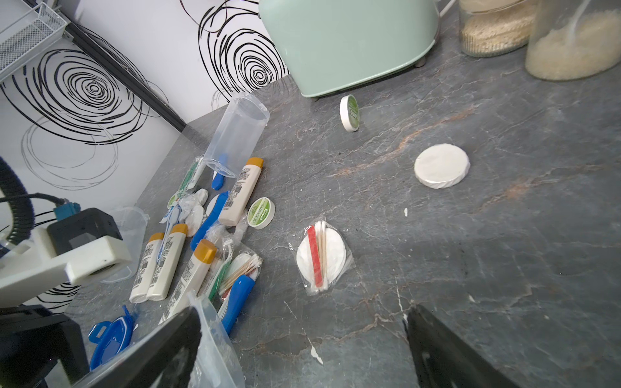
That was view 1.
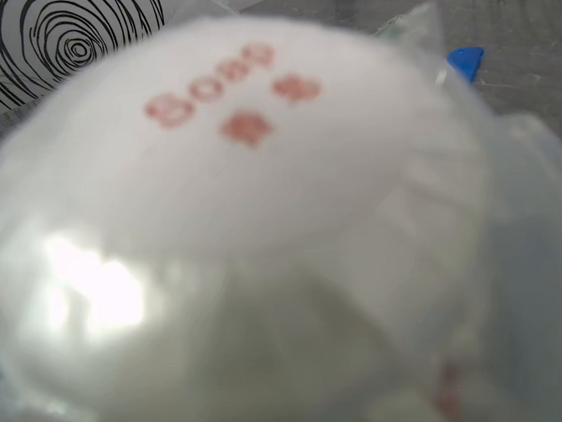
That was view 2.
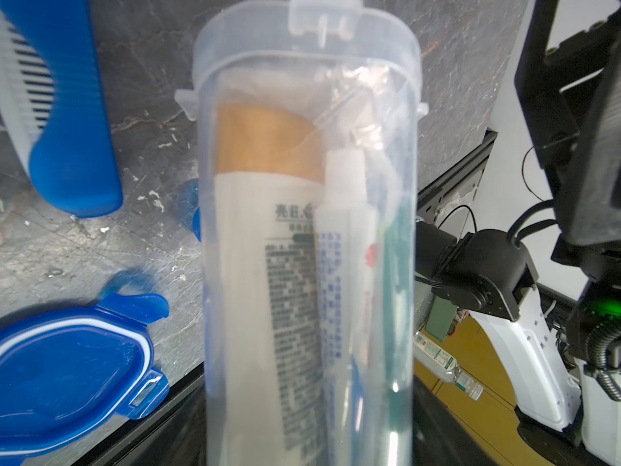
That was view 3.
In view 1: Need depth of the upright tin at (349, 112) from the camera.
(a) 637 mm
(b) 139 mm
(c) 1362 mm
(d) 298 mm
d
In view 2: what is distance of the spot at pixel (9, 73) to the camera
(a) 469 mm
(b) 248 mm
a
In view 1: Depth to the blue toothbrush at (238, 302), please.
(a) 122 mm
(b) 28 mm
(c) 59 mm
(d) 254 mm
d
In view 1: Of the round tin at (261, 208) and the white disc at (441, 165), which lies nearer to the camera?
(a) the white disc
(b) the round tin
a
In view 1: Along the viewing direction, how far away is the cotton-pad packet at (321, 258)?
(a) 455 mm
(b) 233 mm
b
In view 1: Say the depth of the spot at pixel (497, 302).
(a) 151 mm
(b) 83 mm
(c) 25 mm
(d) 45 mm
a
